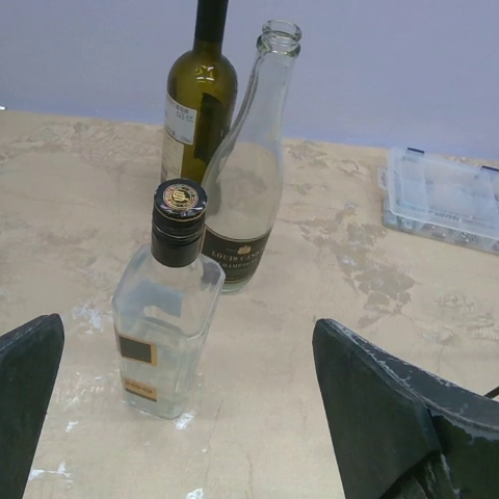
Prompt: remaining TCP advance to the wine bottle at (202, 78) in m? Format: JSON
Response: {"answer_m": 0.34}

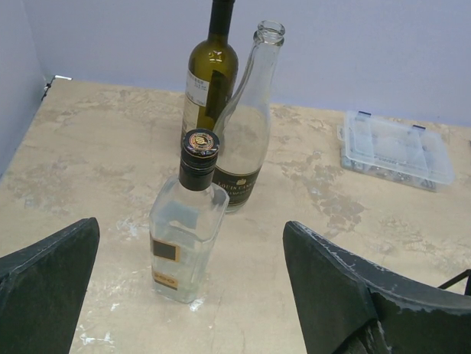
Prompt: remaining TCP advance to the wine bottle at (212, 58) in m? Format: JSON
Response: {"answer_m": 0.35}

